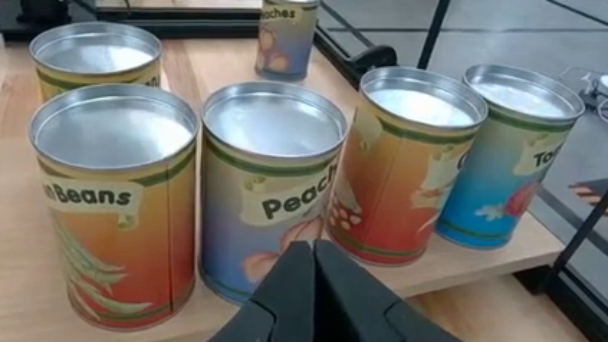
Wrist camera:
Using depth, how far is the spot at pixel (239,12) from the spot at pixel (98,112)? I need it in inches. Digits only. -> 21.6
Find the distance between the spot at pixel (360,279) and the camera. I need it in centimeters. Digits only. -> 8.2
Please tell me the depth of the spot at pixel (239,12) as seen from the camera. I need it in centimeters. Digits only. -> 70.0
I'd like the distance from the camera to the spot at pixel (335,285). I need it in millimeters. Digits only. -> 79
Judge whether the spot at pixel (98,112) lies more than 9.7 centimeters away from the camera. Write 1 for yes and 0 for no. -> 1
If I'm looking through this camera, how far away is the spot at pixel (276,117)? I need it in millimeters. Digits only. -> 217
